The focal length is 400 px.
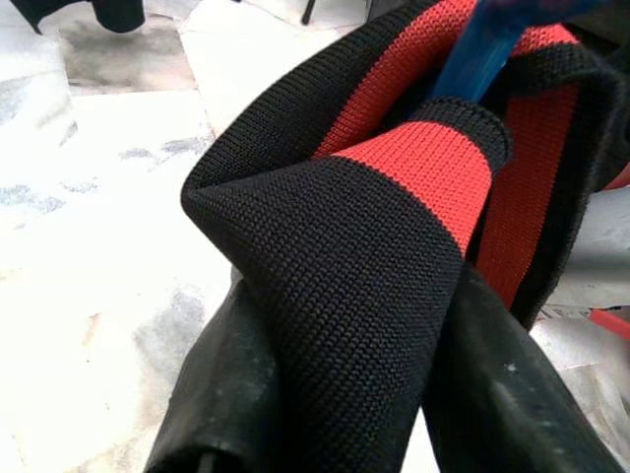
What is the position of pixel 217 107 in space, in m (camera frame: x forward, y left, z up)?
(1.017, 0.258, 0.327)

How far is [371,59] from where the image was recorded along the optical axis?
0.08 metres

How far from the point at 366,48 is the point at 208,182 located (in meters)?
0.04

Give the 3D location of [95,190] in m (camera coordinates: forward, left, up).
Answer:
(0.885, 0.495, 0.102)

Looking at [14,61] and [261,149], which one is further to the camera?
[14,61]

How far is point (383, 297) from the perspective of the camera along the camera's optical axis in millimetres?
57

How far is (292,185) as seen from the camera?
66 millimetres

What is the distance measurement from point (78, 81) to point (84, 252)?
1.540 feet

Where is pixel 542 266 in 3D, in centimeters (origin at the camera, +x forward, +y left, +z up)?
(9.4, -5.3, -0.7)

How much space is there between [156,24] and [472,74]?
4.165 feet

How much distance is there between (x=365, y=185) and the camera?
0.06m

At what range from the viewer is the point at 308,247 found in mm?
59

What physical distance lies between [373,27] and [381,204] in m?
0.04

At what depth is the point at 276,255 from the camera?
6.0 centimetres

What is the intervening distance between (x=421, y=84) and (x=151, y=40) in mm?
1212

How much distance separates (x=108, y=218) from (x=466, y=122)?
0.93 metres

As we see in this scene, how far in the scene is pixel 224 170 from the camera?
84 millimetres

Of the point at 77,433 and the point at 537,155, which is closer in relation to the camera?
the point at 537,155

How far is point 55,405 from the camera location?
0.71 m

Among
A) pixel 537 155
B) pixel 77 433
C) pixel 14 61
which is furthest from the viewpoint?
pixel 14 61

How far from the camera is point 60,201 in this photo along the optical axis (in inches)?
34.03

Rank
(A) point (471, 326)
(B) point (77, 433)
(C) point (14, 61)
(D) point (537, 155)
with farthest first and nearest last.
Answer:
(C) point (14, 61), (B) point (77, 433), (D) point (537, 155), (A) point (471, 326)
